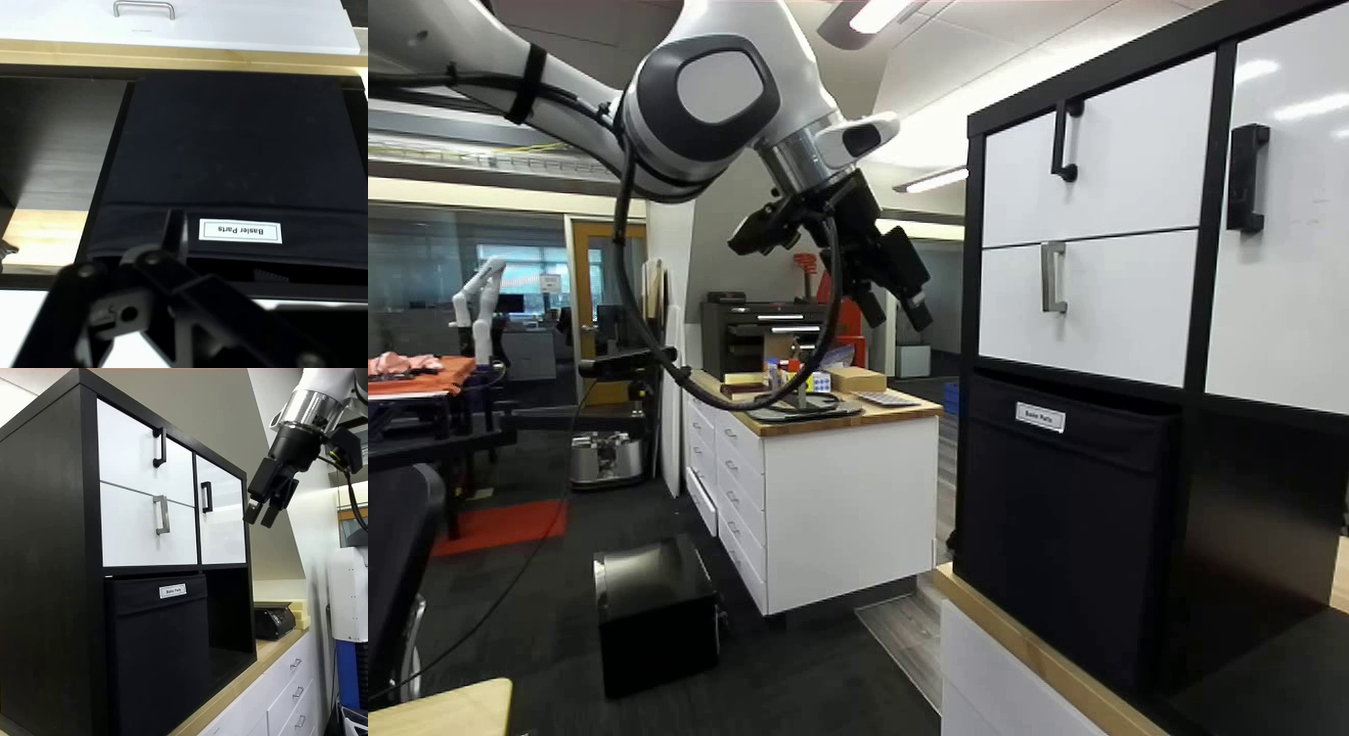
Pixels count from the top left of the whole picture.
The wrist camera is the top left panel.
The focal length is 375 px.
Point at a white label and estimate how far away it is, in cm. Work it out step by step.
Location: (241, 231)
Opposite edges: (199, 228), (281, 233)
Size in the image = √((281 - 199)² + (233 - 228)²) = 82 px
True size ≈ 8.9 cm
Depth = focal length · true size / size in the image = 375 · 8.9 / 82 = 40.7 cm
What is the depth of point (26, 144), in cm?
74.8
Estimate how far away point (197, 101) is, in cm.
56.1
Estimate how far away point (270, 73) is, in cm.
62.6
